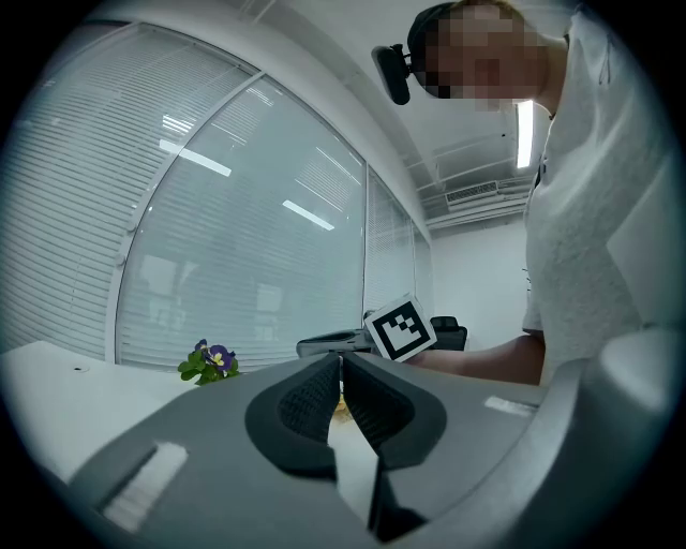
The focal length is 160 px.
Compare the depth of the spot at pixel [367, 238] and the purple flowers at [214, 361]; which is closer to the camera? the purple flowers at [214, 361]
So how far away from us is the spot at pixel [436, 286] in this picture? about 264.3 cm
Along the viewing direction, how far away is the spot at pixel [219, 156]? about 44.1 cm
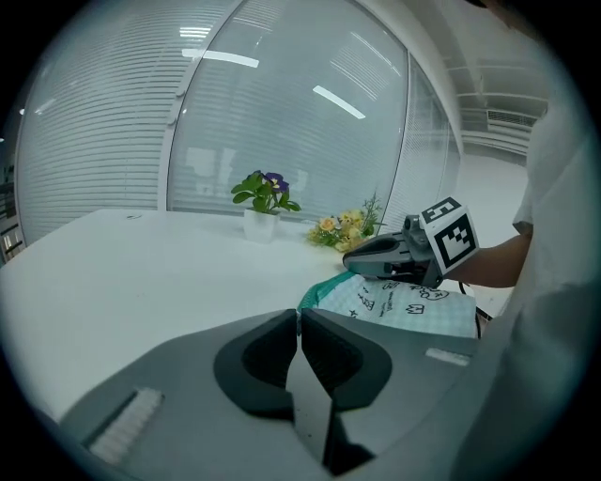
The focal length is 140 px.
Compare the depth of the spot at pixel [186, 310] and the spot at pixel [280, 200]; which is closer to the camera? the spot at pixel [186, 310]
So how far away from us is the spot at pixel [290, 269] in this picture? about 22.6 cm
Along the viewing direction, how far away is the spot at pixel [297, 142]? about 46.3 cm
